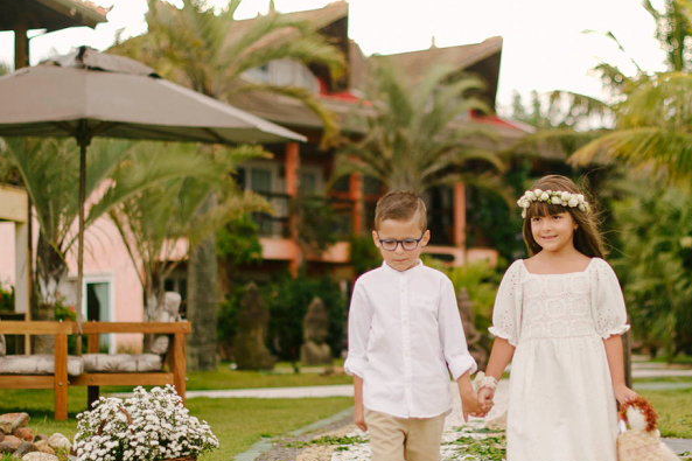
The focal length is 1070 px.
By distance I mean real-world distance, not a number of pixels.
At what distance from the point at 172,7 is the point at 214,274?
4637mm

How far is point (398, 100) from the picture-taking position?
24.8 metres

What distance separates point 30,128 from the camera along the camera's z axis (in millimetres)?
10259

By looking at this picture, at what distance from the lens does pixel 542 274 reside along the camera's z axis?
417cm

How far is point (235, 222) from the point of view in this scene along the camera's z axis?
24669 mm

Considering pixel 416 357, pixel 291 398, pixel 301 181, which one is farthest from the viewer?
pixel 301 181

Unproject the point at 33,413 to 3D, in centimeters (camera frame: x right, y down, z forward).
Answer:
(-292, 171, 997)

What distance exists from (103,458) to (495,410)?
440 centimetres

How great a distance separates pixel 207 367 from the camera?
18.4 metres

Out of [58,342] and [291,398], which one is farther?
[291,398]

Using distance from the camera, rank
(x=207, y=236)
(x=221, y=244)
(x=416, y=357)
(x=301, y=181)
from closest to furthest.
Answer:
(x=416, y=357), (x=207, y=236), (x=221, y=244), (x=301, y=181)

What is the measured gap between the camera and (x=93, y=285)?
2675 cm

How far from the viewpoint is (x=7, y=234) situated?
26.5 metres

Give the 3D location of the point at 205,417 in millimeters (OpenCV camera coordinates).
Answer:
(-1302, 1737, 9906)

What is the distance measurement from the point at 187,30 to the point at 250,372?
5.90 m

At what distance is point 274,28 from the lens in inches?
731

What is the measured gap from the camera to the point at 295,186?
27.1m

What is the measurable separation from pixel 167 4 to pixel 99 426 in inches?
545

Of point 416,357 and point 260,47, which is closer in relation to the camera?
point 416,357

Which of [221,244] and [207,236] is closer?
[207,236]

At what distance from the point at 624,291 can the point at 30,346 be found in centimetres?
1410

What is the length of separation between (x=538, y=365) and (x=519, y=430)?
25 cm

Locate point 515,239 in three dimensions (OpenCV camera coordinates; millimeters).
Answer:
(4831, 268, 30389)
